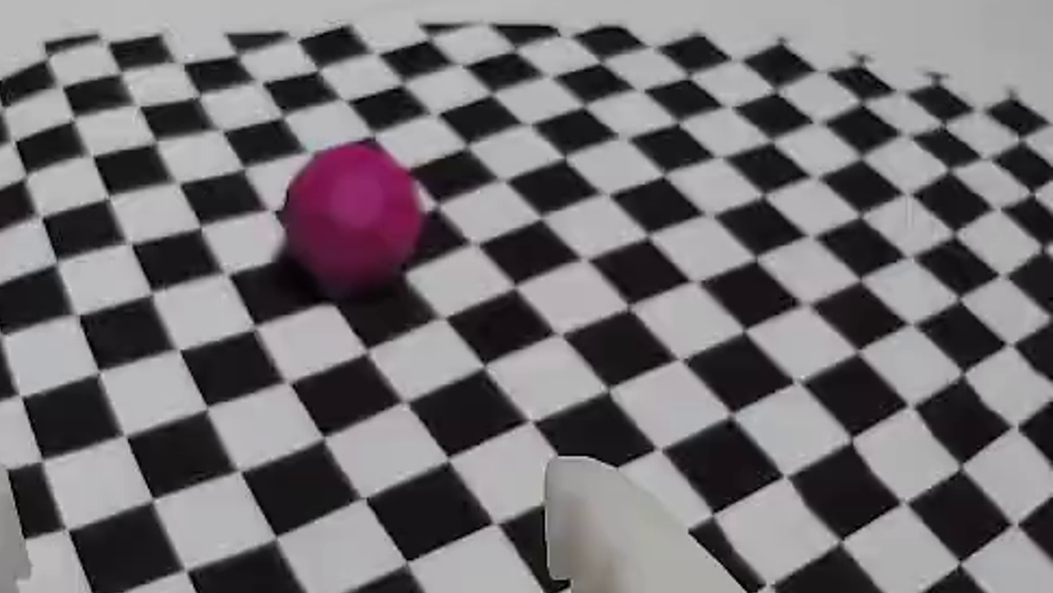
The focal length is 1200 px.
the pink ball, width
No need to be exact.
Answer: 33 millimetres
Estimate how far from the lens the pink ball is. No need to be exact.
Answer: 275 millimetres
